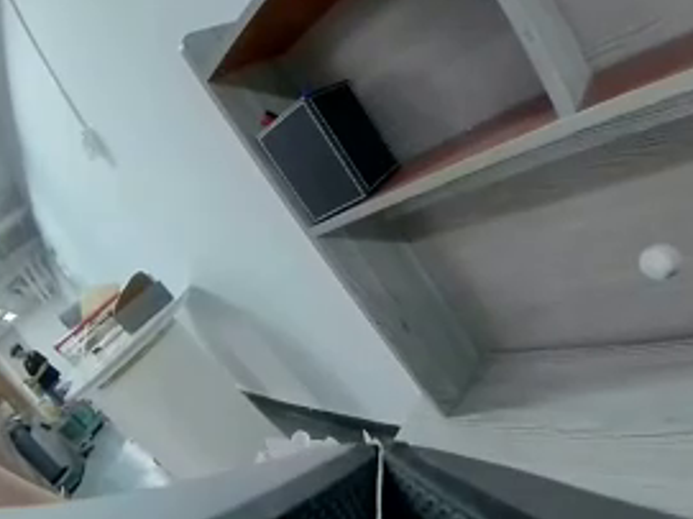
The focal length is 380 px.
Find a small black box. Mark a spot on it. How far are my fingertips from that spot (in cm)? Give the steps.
Where the fingertips would meet: at (368, 441), depth ≈ 10.7 cm
Small black box: at (331, 147), depth ≈ 36.2 cm
Ahead = object depth − fingertip depth = 36.2 − 10.7 = 25.5 cm
Right of the fingertips ≈ -5.2 cm
Down from the fingertips ≈ -16.2 cm
Distance = √(ahead² + right² + down²) = √(25.5² + (-5.2)² + (-16.2)²) = 30.7 cm
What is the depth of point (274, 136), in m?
0.380
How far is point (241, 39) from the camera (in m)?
0.325
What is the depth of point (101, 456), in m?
2.535
